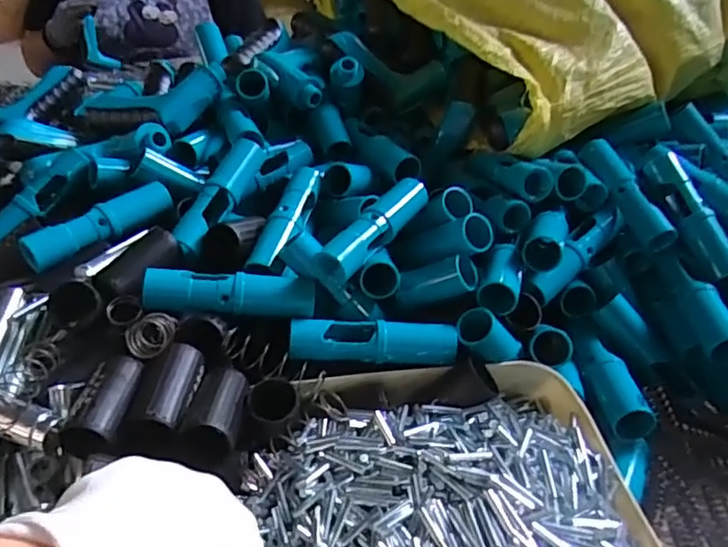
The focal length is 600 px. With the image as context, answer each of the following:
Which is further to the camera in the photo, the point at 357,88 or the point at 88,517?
the point at 357,88

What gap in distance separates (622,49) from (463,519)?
0.458 meters

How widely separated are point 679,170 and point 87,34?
125.7cm

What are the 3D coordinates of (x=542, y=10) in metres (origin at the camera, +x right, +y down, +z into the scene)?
(0.175, -0.258, 0.584)

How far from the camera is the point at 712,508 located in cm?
41.3

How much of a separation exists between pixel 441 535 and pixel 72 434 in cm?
22.0

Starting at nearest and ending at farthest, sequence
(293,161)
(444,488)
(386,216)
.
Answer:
(444,488) < (386,216) < (293,161)

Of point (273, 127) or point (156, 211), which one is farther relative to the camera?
point (273, 127)

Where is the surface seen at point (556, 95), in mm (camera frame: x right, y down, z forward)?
(172, -159, 533)

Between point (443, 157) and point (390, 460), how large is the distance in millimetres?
336

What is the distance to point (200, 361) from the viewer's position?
401 millimetres

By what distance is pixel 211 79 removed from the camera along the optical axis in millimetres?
580

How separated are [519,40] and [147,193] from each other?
37.5 cm

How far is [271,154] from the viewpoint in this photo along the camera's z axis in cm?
57.6

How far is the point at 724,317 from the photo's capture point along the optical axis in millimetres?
438

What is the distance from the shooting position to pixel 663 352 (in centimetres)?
47.0

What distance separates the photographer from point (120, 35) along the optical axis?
4.500ft

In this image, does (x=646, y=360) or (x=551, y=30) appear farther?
(x=551, y=30)

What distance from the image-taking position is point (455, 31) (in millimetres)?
562

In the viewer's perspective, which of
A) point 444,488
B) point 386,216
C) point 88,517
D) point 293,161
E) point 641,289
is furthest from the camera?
point 293,161

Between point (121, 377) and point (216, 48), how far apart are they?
436 mm

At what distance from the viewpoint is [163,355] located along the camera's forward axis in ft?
1.292

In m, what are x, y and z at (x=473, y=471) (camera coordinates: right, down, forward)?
(0.064, 0.115, 0.347)
